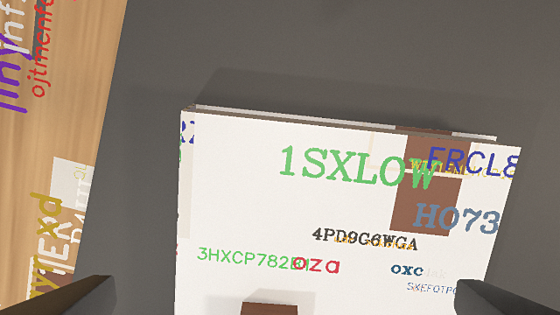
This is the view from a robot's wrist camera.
- So how far away from us is point (293, 299) in this picture, in mm?
- Approx. 208 mm
- How far is point (136, 132) located from point (401, 3), in mm?
- Approx. 149 mm
- how far point (396, 268) from point (77, 178)
Answer in mm.
- Approx. 179 mm
- Where along the depth axis is point (77, 178), counting from the camera, in mm?
- Approx. 219 mm
